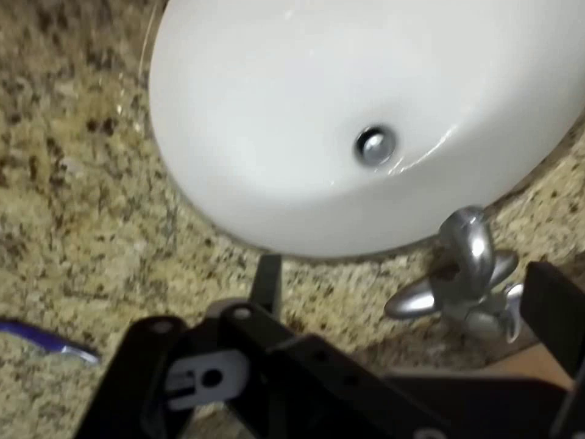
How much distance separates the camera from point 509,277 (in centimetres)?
50.2

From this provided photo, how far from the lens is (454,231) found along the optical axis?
39.3cm

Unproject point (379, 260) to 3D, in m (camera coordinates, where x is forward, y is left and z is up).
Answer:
(0.454, -0.089, -0.042)

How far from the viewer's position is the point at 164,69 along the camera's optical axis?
32.4cm

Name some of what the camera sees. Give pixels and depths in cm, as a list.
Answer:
- faucet (471,253): 39.7 cm

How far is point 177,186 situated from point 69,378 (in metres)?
0.231

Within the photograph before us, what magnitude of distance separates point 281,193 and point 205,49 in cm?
13.5

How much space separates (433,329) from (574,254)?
197mm

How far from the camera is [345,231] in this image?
43.5 centimetres

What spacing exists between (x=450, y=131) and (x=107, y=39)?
303mm

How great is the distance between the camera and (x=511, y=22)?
0.371 meters

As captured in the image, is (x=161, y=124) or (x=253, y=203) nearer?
(x=161, y=124)

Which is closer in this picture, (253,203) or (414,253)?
(253,203)

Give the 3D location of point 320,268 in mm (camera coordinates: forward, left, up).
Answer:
(444, -28, -49)

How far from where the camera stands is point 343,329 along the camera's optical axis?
0.493 meters

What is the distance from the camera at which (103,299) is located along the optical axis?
1.341 ft

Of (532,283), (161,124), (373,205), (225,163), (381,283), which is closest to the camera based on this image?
(532,283)

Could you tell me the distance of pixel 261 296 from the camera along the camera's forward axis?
12.8 cm
